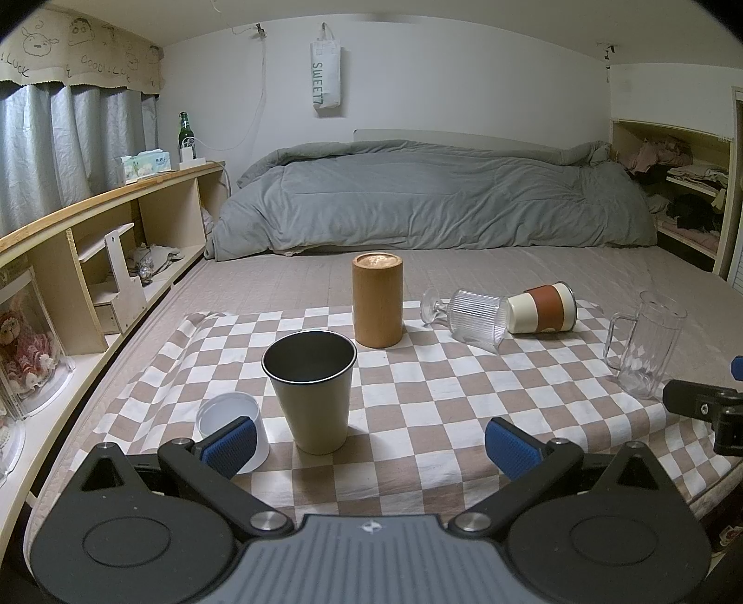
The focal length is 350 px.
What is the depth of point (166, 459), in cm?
8.0
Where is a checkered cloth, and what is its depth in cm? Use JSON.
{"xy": [424, 397], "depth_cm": 39.0}
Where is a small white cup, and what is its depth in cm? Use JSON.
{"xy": [225, 407], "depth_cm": 32.0}
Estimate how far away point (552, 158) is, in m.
1.279
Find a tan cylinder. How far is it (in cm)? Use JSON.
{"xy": [377, 271], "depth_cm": 43.1}
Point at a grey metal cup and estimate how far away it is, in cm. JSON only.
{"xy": [308, 368], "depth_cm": 32.8}
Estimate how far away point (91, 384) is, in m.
0.468
